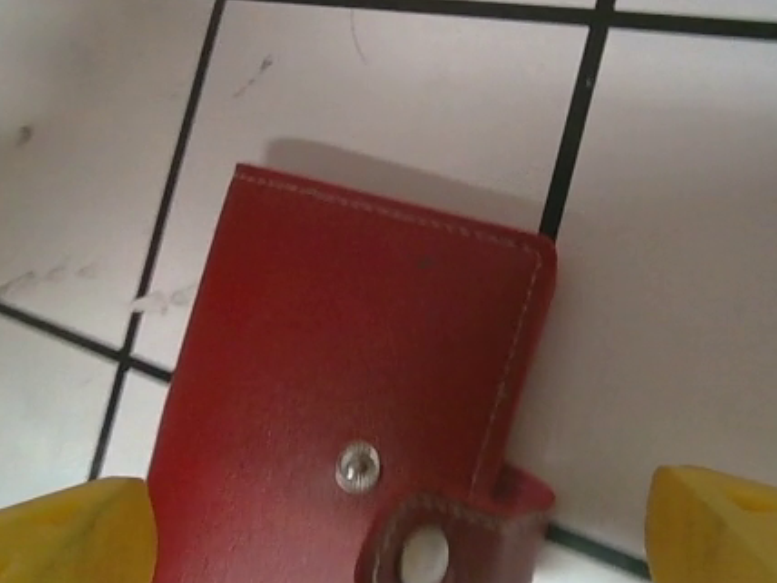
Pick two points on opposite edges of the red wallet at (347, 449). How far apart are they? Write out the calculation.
Real span ≈ 8.4 cm
Edges: (165, 405), (552, 499)
Apparent span = √((552 - 165)² + (499 - 405)²) = 398 px
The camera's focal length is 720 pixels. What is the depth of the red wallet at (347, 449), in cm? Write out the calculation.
Depth = focal length × real span / apparent span = 720 × 8.4 / 398 = 15.2 cm
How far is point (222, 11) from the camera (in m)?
0.19
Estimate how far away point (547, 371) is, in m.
0.14
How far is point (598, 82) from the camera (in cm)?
14.3
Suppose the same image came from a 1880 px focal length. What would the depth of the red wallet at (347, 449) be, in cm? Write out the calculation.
Depth = focal length × real span / apparent span = 1880 × 8.4 / 398 = 39.7 cm
